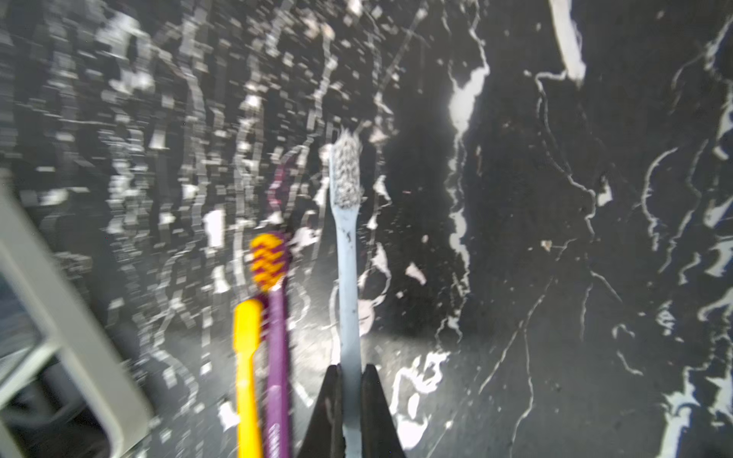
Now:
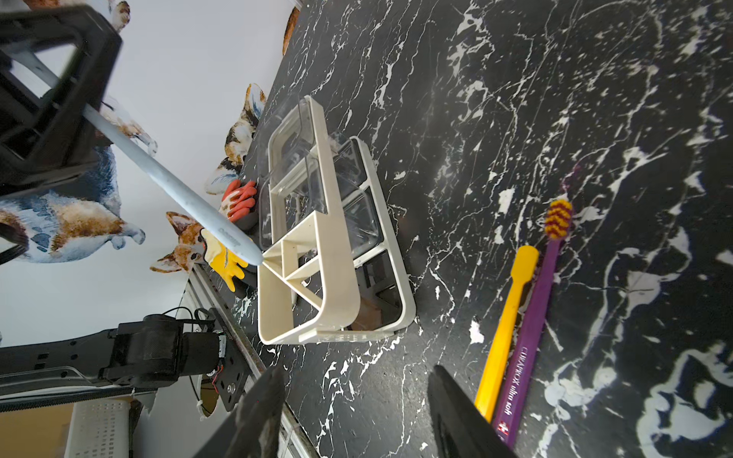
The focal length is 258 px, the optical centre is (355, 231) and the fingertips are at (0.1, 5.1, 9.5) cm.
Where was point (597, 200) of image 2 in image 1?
[309, 219]
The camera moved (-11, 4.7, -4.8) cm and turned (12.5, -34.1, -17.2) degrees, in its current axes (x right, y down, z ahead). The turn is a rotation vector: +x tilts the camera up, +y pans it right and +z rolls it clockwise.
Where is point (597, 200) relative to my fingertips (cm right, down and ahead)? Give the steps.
Match in image 1: (309, 219)
Lens distortion: small
Without the rotation = (309, 219) rotated by (-12.5, 34.1, 17.2) degrees = (465, 289)
Disparity in x = 465 − 597 = -132 px
Pixels from centre = 465 − 355 = 110 px
Depth = (focal length × move right − pixels from centre × move ahead) ÷ disparity = (258 × (-11) − 110 × (-4.8)) ÷ (-132) = (-2838 − (-528)) ÷ (-132) = -2310 ÷ (-132) = 17.5 cm
Right of the camera ≈ 16.6 cm
Down from the camera ≈ -1.9 cm
Offset = (right, down, depth) − fingertips = (16.6, -1.9, 17.5) − (0.1, 5.1, 9.5) = (16.5, -7.0, 8.0) cm
Between the fingers? no
